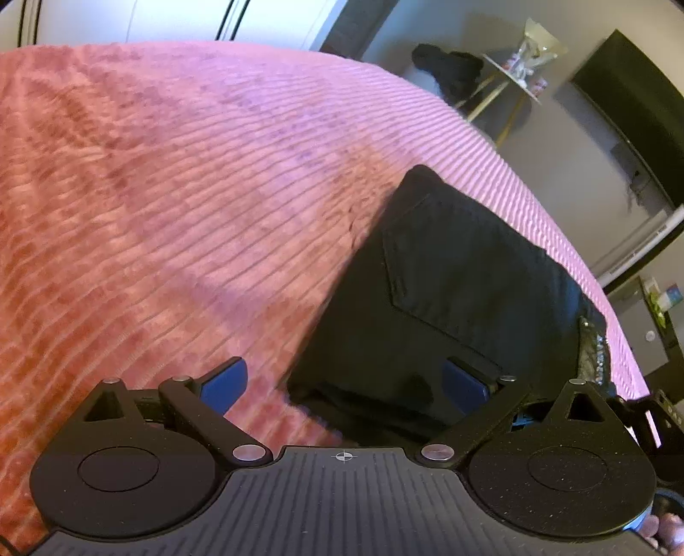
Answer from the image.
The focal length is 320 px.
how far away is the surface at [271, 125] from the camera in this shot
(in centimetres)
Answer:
32.7 centimeters
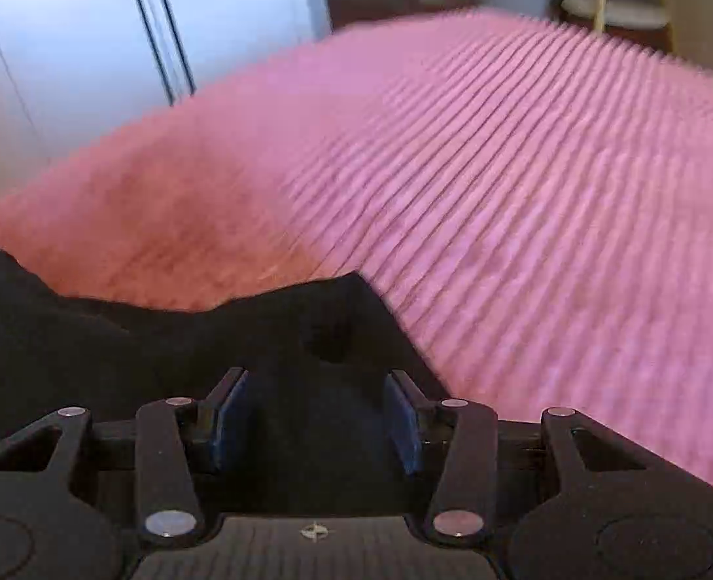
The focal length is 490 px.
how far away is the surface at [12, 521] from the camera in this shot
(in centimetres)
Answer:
4.8 centimeters
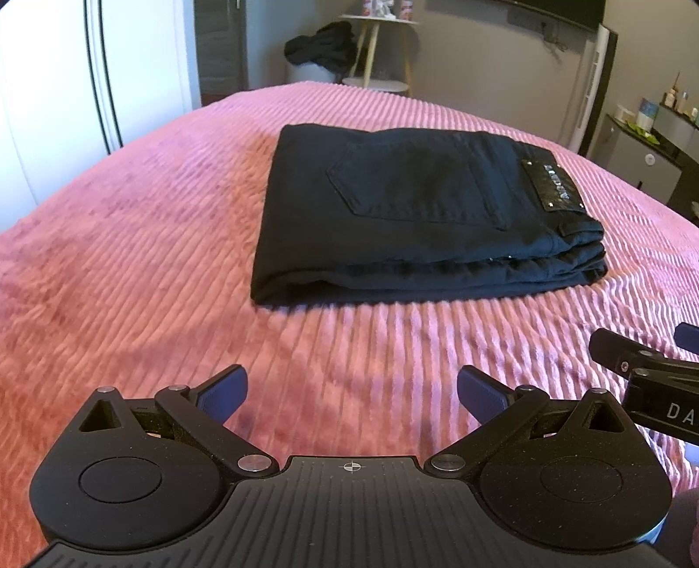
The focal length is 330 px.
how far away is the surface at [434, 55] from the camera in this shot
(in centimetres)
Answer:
179.2 centimeters
